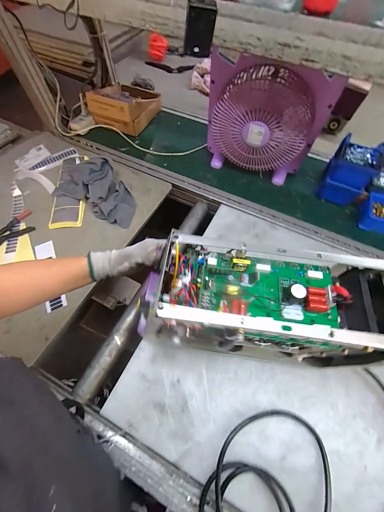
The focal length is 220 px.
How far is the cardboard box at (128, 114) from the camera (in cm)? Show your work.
Endpoints: (85, 91), (159, 111)
True span ≈ 29.3 cm
Span in pixels = √((159 − 85)² + (111 − 91)²) = 77 px
Distance from the camera = focal length × true span ÷ span in pixels = 220 × 29.3 ÷ 77 = 83.7 cm
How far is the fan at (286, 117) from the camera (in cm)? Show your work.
Endpoints: (211, 60), (343, 91)
True span ≈ 39.0 cm
Span in pixels = √((343 − 211)² + (91 − 60)²) = 136 px
Distance from the camera = focal length × true span ÷ span in pixels = 220 × 39.0 ÷ 136 = 63.1 cm
